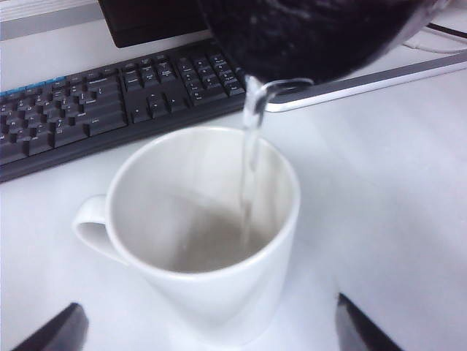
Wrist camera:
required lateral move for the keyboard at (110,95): Left
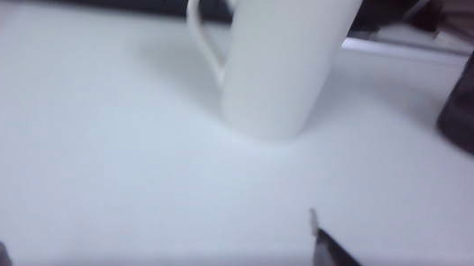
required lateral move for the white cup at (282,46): Right
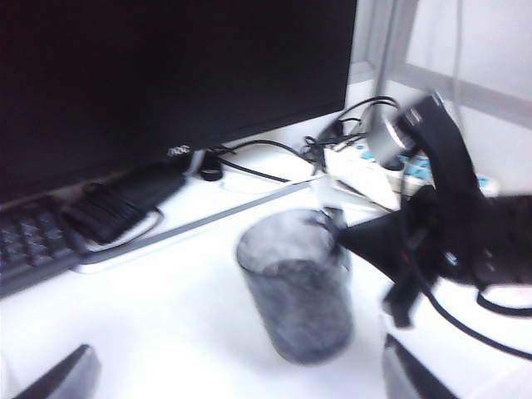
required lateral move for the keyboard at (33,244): Left
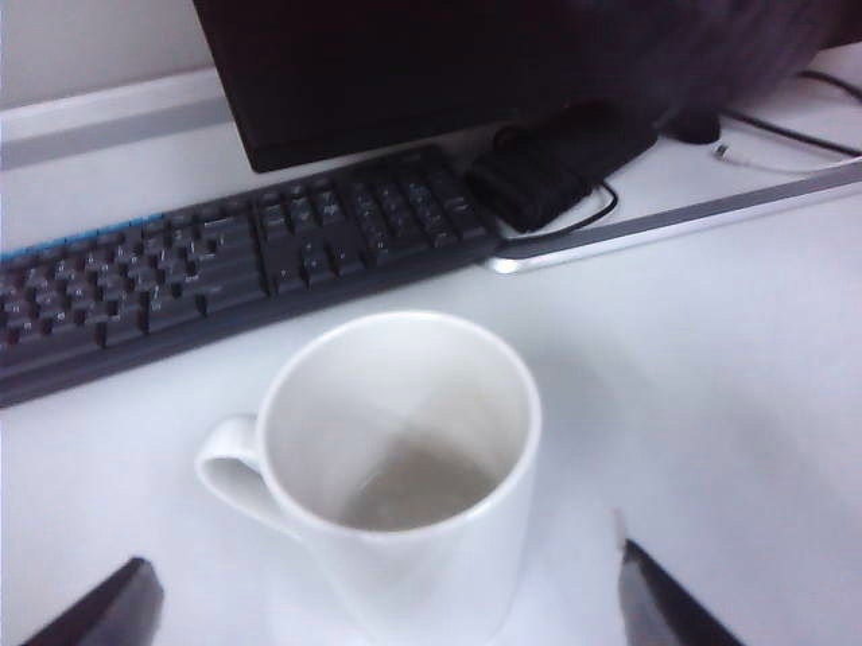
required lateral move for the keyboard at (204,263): Left
